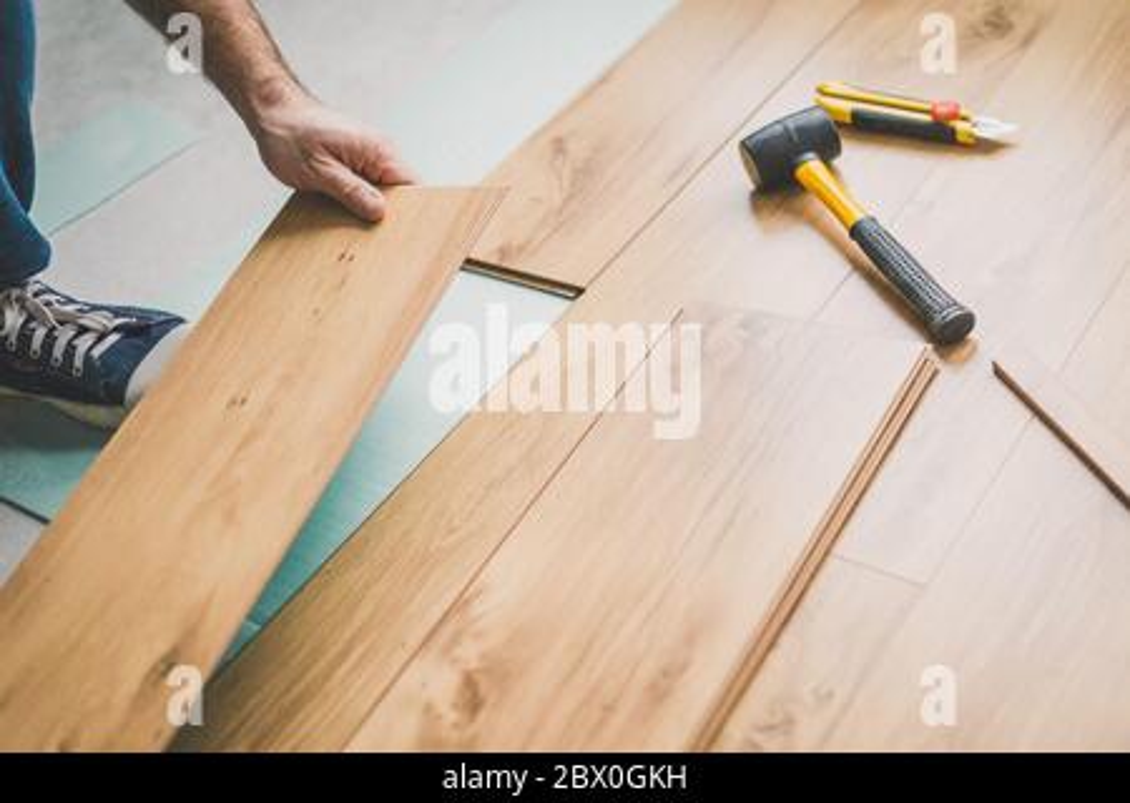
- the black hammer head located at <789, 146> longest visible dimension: 0.10 m
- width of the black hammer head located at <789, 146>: 0.06 m
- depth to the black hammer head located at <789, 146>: 1.67 m
